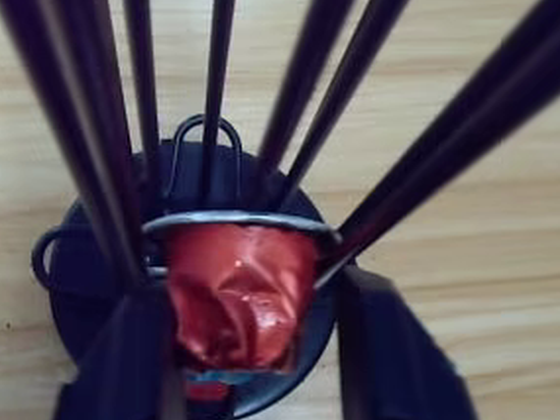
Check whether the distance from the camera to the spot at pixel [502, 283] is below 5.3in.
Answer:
No
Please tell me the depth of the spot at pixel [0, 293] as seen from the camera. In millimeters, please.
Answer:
215
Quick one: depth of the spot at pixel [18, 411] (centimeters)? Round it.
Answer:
20
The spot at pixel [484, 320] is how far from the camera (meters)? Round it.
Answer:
0.24
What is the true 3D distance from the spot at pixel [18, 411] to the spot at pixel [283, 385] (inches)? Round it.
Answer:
4
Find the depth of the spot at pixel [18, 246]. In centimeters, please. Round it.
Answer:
22
